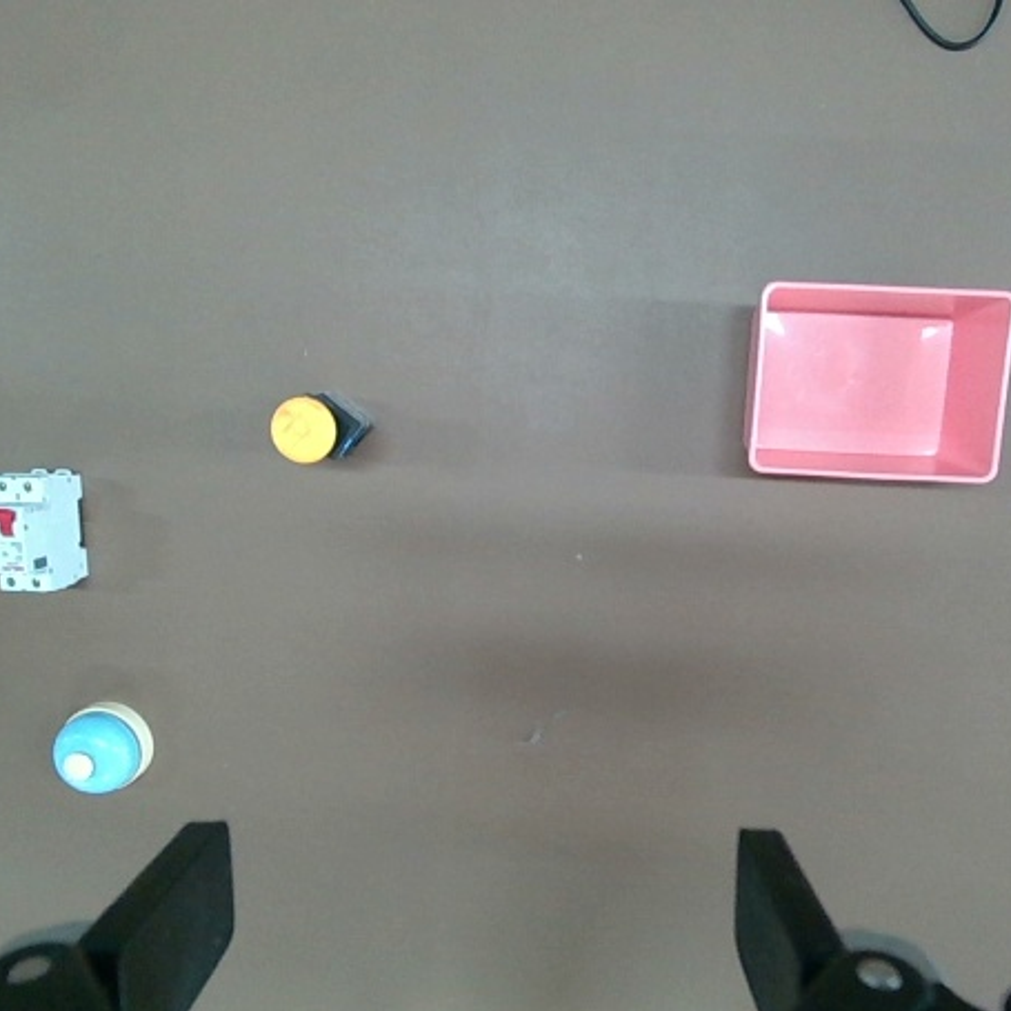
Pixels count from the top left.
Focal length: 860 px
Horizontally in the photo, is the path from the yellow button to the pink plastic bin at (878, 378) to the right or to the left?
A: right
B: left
A: right
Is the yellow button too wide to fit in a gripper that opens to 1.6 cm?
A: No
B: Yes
B: Yes
